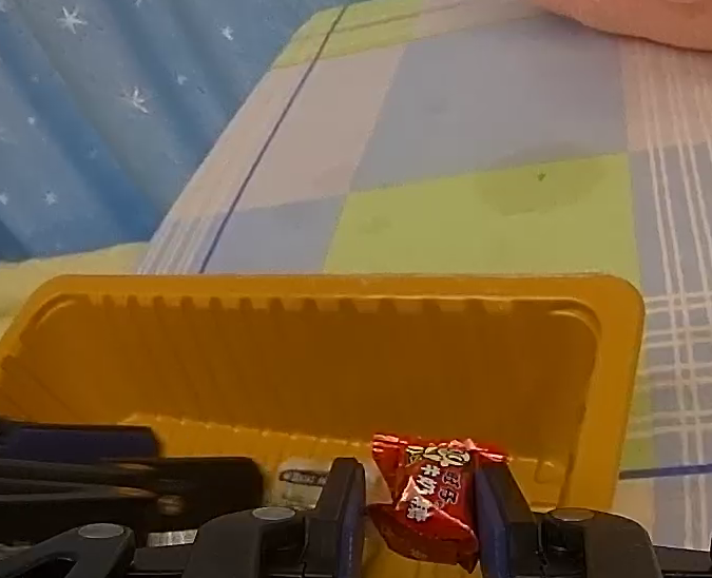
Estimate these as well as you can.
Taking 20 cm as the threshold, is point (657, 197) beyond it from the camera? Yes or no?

yes

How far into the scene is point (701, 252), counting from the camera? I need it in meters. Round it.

approx. 0.31 m

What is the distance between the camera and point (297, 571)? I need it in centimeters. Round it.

approx. 9 cm

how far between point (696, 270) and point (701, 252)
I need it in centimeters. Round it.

approx. 1 cm

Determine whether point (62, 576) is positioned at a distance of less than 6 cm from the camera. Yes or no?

no

